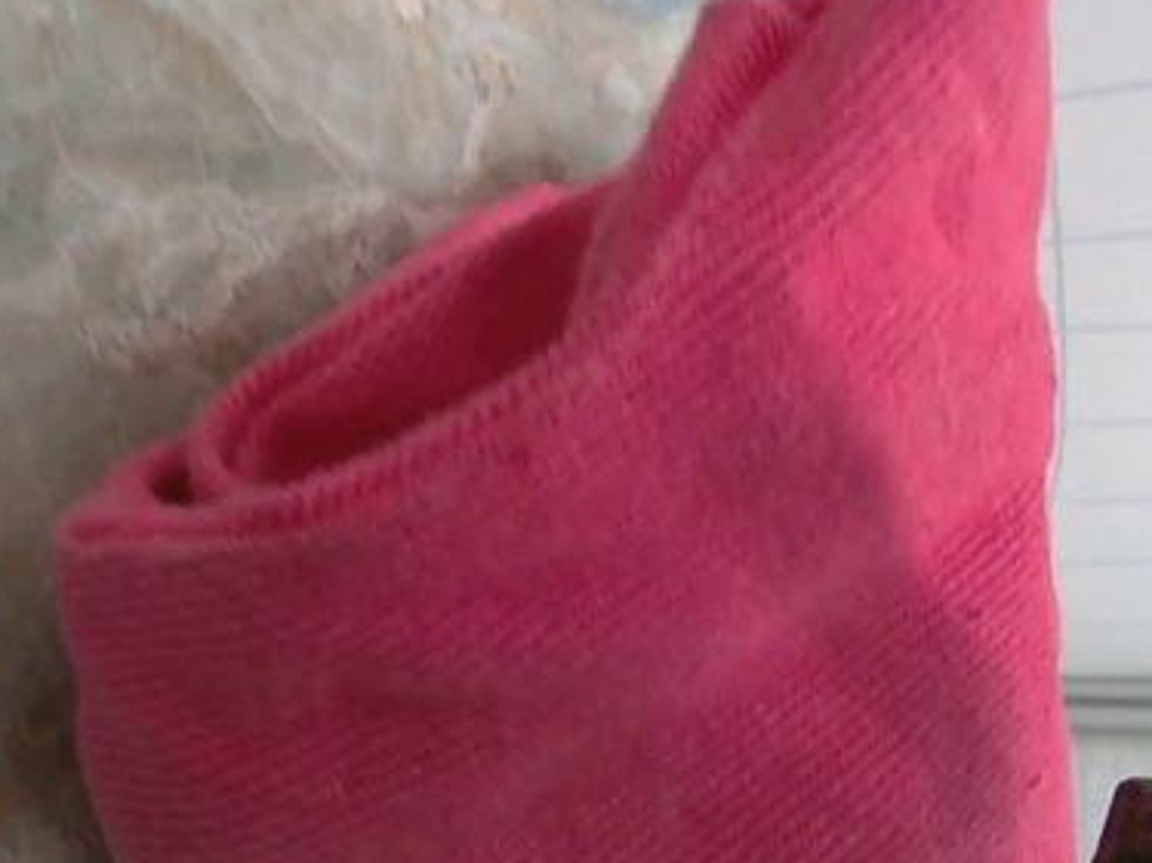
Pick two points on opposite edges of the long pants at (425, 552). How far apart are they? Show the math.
Actual size ≈ 8.5 cm
Edge pixels: (58, 563), (1050, 535)
Size in pixels = √((1050 - 58)² + (563 - 535)²) = 992 px
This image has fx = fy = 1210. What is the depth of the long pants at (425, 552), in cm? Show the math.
Depth = focal length · actual size / size in pixels = 1210 · 8.5 / 992 = 10.4 cm
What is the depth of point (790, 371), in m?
0.087
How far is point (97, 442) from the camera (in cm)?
13.6
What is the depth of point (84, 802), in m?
0.131
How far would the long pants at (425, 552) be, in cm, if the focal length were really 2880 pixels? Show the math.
Depth = focal length · actual size / size in pixels = 2880 · 8.5 / 992 = 24.7 cm
